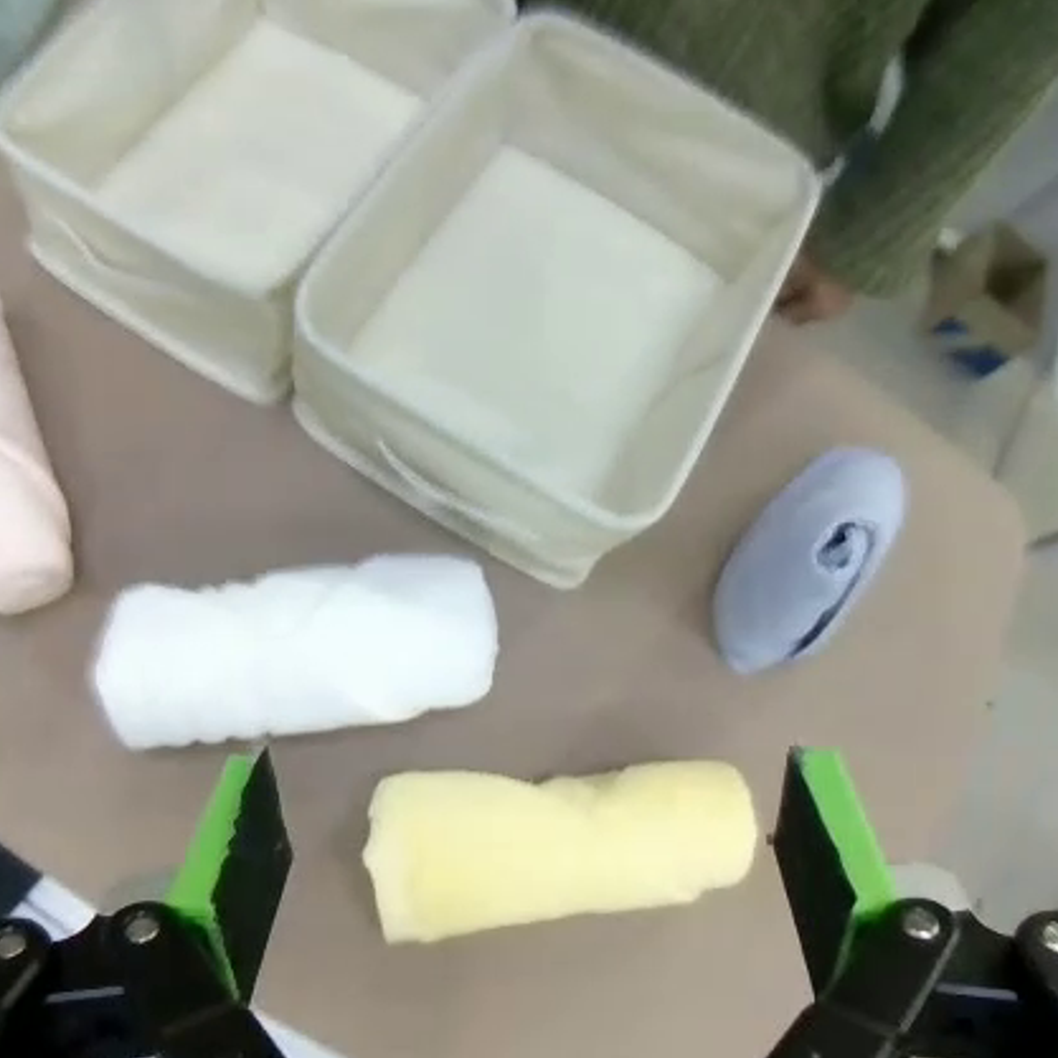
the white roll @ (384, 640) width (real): 0.086 metres
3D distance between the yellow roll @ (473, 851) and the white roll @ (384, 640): 0.120 metres
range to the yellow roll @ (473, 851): 0.458 metres
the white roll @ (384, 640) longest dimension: 0.214 metres
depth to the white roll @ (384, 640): 0.477 metres
